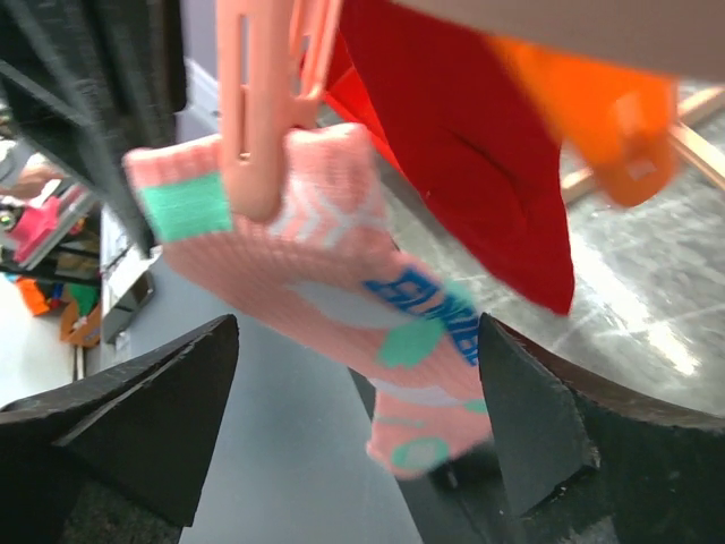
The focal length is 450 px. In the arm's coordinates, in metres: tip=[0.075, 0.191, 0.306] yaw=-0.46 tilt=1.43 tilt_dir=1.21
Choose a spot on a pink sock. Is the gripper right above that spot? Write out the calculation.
Pink sock: at (321, 274)
Spot straight below the gripper: (355, 324)
Offset right in the picture ≈ 0.012 m, after correcting for the viewing angle (in raw pixels, the point is left of the landing spot)
Offset up in the picture ≈ 0.000 m
Picture right, in the arm's axes = (cos(yaw), sin(yaw)) = (cos(-0.46), sin(-0.46)) = (0.896, -0.444)
Picture up, in the arm's axes = (-sin(yaw), cos(yaw)) = (0.444, 0.896)
Move = offset right × picture right + offset up × picture up = 0.012 × (0.896, -0.444) + 0.000 × (0.444, 0.896) = (0.011, -0.005) m
Goal = tip + move = (0.075, 0.191) + (0.011, -0.005) = (0.086, 0.186) m
Distance to move = √(0.011² + (-0.005)²) = 0.012 m
Lined up (within 0.02 m)? 0.012 < 0.02, so yes
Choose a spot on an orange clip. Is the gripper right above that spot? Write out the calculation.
Orange clip: at (261, 33)
Spot straight below the gripper: (355, 324)
Offset right in the picture ≈ 0.031 m, after correcting for the viewing angle (in raw pixels, the point is left of the landing spot)
Offset up in the picture ≈ 0.032 m
Picture right, in the arm's axes = (cos(yaw), sin(yaw)) = (cos(-0.46), sin(-0.46)) = (0.896, -0.444)
Picture up, in the arm's axes = (-sin(yaw), cos(yaw)) = (0.444, 0.896)
Move = offset right × picture right + offset up × picture up = 0.031 × (0.896, -0.444) + 0.032 × (0.444, 0.896) = (0.042, 0.015) m
Goal = tip + move = (0.075, 0.191) + (0.042, 0.015) = (0.117, 0.206) m
Distance to move = √(0.042² + 0.015²) = 0.045 m
Lined up (within 0.02 m)? 0.045 ≥ 0.02, so no
